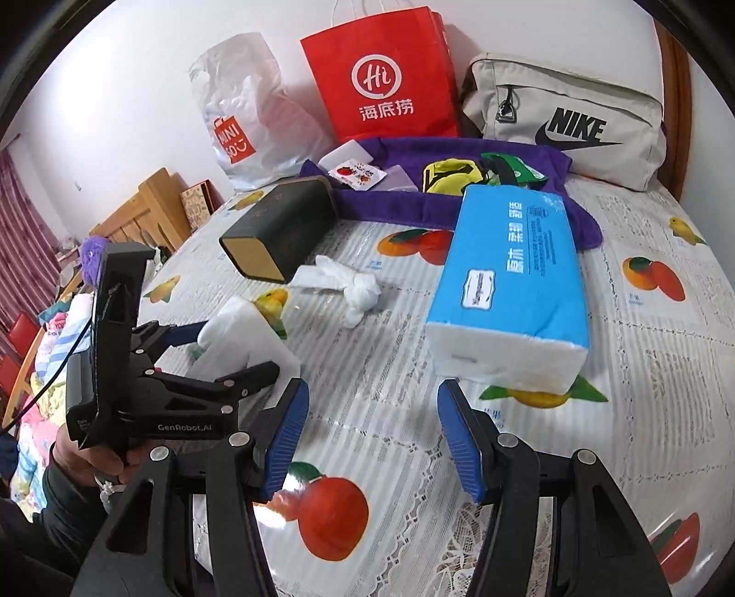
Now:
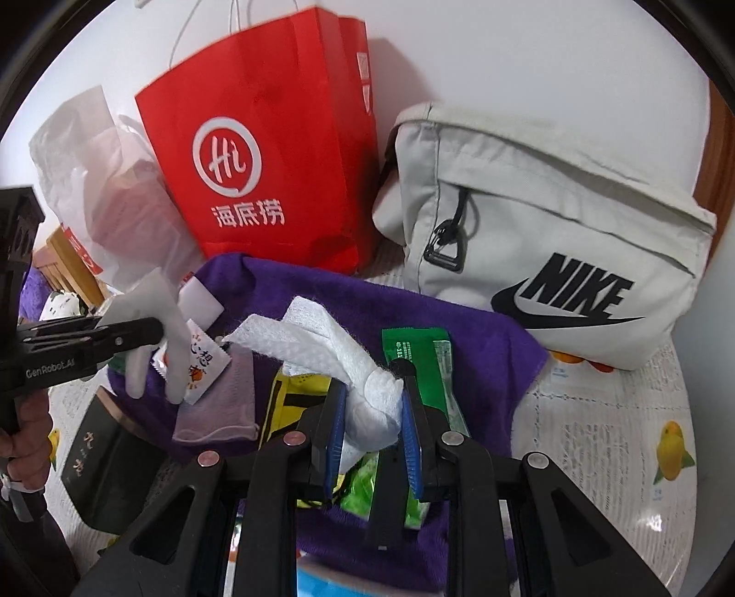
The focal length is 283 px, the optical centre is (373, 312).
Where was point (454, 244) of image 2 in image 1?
[510, 112]
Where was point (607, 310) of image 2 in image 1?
[596, 136]
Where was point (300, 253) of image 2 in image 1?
[421, 132]
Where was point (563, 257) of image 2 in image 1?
[562, 109]
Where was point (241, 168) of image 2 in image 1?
[387, 81]
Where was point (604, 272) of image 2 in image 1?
[587, 116]
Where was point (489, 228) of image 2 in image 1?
[524, 103]
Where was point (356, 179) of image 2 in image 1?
[452, 91]
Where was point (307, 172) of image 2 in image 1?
[428, 84]
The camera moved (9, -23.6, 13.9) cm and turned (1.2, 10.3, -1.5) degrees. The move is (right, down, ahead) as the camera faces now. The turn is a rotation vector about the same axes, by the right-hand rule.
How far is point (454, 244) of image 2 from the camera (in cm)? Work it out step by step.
Match in image 1: (510, 112)
Lens distortion: too large to triangulate
Depth by eye ≈ 20.4 cm
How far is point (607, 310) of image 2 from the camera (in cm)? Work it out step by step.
Match in image 1: (596, 136)
Lens distortion: too large to triangulate
Depth by eye ≈ 16.8 cm
